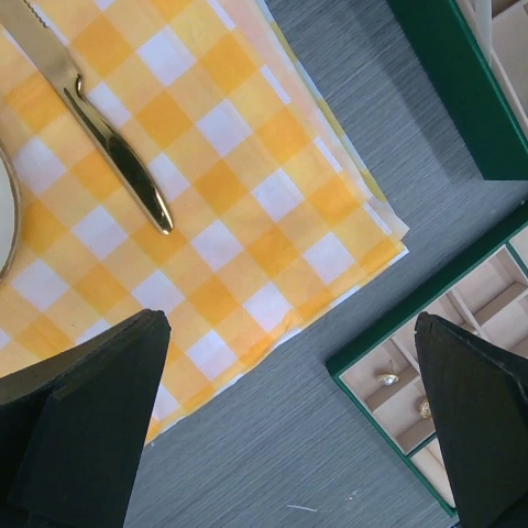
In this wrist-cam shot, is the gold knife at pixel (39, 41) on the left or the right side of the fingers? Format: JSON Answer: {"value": "left"}
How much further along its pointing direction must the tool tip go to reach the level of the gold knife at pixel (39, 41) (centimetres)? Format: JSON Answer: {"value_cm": 17}
